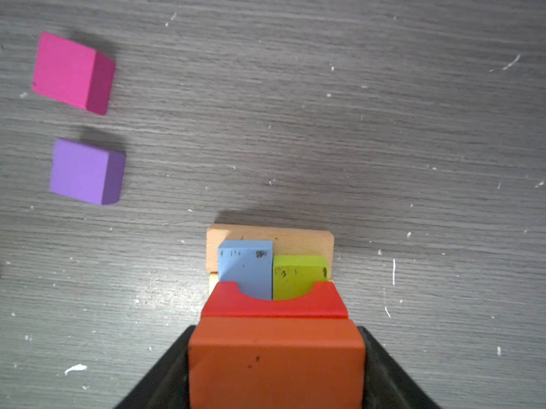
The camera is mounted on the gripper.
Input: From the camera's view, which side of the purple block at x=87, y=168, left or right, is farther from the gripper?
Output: left
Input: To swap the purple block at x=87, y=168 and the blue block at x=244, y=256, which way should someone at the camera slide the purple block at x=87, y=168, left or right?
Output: right
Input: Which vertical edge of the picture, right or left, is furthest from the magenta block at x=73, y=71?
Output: right
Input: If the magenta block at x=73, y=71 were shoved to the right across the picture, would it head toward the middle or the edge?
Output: the middle
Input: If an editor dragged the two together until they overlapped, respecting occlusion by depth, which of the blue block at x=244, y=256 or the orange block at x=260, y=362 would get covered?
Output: the blue block
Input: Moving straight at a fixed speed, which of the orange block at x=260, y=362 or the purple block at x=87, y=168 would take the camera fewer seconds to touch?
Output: the orange block
